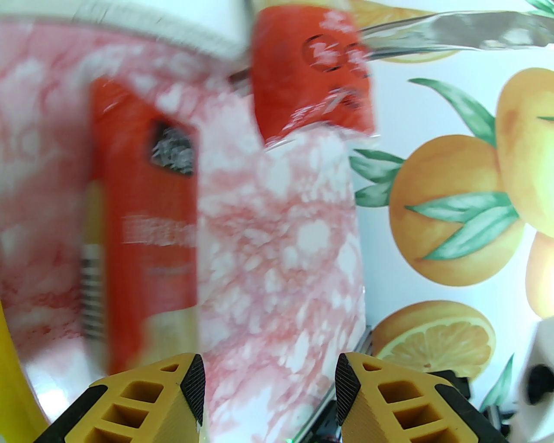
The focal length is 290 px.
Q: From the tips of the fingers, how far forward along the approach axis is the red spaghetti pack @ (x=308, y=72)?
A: 7.8 cm
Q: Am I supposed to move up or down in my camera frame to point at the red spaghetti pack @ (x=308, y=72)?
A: up
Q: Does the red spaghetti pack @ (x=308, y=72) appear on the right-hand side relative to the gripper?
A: yep
